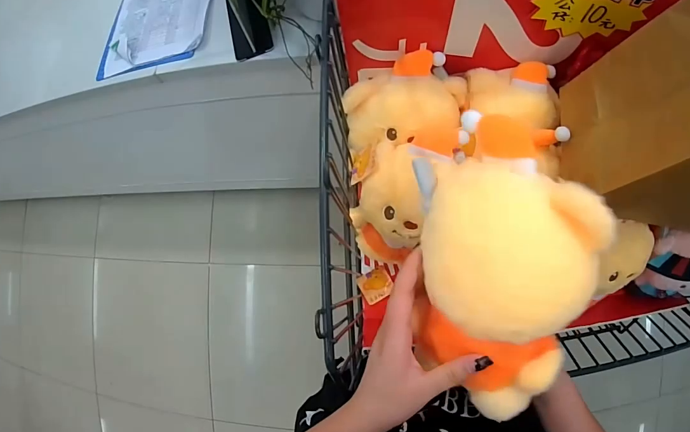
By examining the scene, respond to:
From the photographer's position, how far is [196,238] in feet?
4.71

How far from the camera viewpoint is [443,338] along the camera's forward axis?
27.7 centimetres

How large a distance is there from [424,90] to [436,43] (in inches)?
2.37

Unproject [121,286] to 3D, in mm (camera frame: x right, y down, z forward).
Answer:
(-947, 290, 1438)

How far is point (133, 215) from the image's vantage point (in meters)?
1.48

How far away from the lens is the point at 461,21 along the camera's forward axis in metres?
0.37

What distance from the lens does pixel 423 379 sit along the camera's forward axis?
254 millimetres

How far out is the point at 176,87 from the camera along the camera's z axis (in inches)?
50.88

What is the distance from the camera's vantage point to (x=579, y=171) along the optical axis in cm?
35.3

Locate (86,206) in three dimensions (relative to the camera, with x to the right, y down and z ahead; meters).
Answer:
(-1.221, -0.043, 1.551)

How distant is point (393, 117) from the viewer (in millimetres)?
456

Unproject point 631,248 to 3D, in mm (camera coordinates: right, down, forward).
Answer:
(364, 41, 400)

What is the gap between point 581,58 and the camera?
38.1 centimetres

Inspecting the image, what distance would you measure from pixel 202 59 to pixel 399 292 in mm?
479

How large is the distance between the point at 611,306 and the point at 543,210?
459 mm
